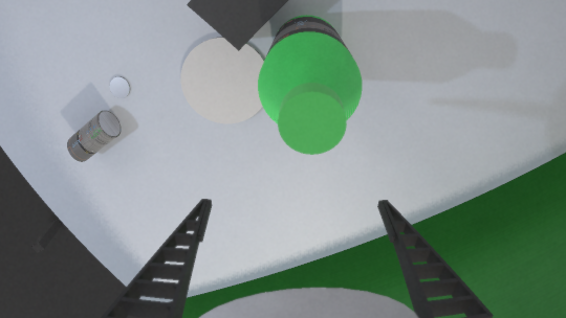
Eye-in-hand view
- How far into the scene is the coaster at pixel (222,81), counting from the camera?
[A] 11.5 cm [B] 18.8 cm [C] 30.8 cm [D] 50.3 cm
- [C] 30.8 cm
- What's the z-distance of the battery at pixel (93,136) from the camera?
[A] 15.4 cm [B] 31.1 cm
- [B] 31.1 cm
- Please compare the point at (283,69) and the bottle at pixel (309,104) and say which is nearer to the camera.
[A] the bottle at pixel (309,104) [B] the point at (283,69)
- [A] the bottle at pixel (309,104)
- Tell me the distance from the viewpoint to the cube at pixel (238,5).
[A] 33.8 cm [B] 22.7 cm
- [B] 22.7 cm
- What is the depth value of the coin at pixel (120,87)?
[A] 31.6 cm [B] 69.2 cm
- [A] 31.6 cm
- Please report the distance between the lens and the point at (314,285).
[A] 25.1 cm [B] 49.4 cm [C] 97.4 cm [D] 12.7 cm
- [B] 49.4 cm
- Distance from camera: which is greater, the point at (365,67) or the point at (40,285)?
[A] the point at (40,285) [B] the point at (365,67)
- [A] the point at (40,285)
